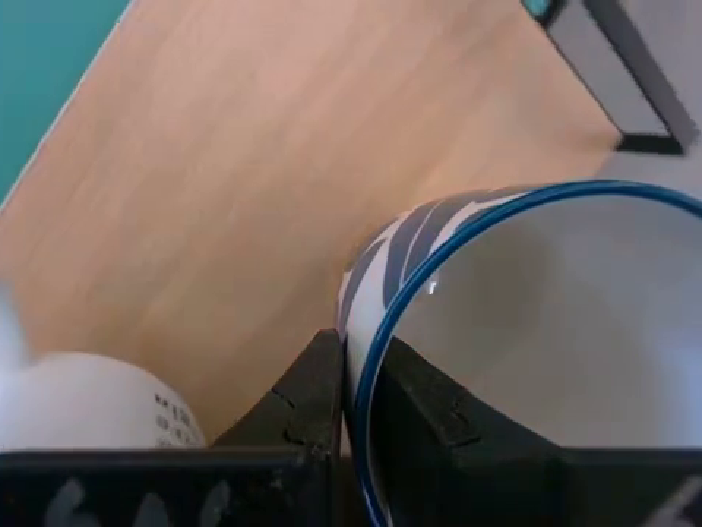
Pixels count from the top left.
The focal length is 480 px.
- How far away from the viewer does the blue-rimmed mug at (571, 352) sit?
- Seen from the camera, the blue-rimmed mug at (571, 352) lies at a depth of 0.134 m.
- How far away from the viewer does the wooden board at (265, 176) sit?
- Seen from the camera, the wooden board at (265, 176) lies at a depth of 0.167 m.
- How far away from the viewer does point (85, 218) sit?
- Seen from the camera, point (85, 218) lies at a depth of 0.144 m.
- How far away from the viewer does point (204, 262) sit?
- Seen from the camera, point (204, 262) lies at a depth of 0.165 m.
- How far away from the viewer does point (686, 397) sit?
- Seen from the camera, point (686, 397) lies at a depth of 0.121 m.
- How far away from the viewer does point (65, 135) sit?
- Seen from the camera, point (65, 135) lies at a depth of 0.136 m.
